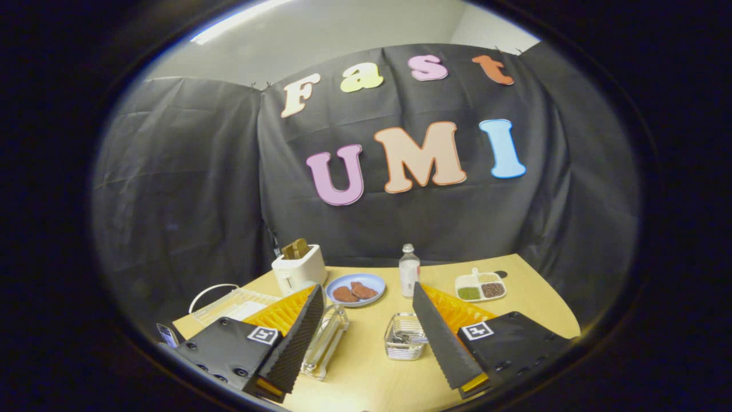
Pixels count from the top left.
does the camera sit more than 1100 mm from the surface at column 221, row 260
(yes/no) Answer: no
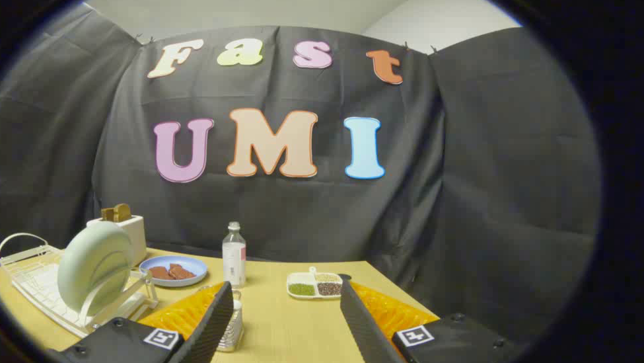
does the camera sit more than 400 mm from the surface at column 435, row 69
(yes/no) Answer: yes
